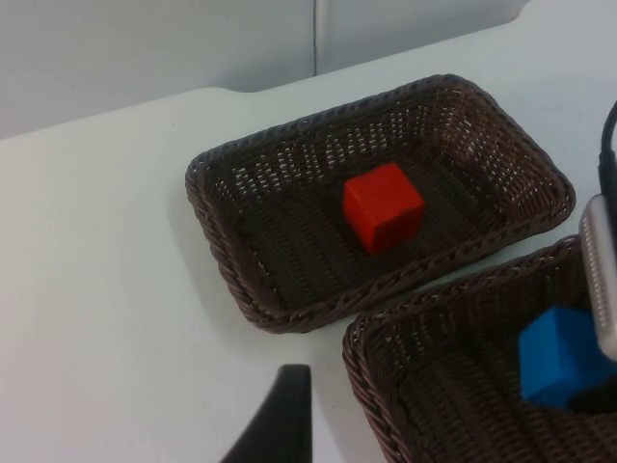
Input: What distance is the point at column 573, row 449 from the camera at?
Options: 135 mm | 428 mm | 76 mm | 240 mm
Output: 428 mm
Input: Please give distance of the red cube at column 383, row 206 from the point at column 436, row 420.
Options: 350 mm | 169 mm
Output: 169 mm
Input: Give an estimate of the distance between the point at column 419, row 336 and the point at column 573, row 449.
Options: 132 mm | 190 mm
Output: 132 mm
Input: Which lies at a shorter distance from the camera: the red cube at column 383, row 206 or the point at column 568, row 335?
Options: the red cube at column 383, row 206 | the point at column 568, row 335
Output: the point at column 568, row 335
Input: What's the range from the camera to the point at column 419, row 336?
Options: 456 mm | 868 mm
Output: 456 mm
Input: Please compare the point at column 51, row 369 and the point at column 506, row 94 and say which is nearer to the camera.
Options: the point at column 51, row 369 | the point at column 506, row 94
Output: the point at column 51, row 369
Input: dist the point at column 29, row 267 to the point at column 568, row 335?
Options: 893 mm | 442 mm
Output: 442 mm
